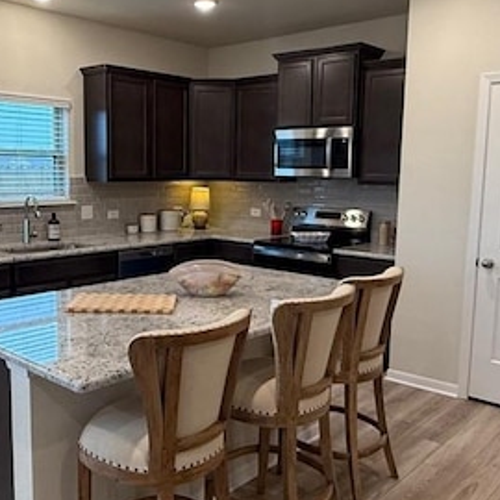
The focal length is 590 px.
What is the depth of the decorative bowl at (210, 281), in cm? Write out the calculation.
Opposite edges: (168, 276), (242, 276)
Real span ≈ 33.9 cm
Apparent span = 242 - 168 = 74 px
Depth = focal length × real span / apparent span = 590 × 33.9 / 74 = 270.3 cm
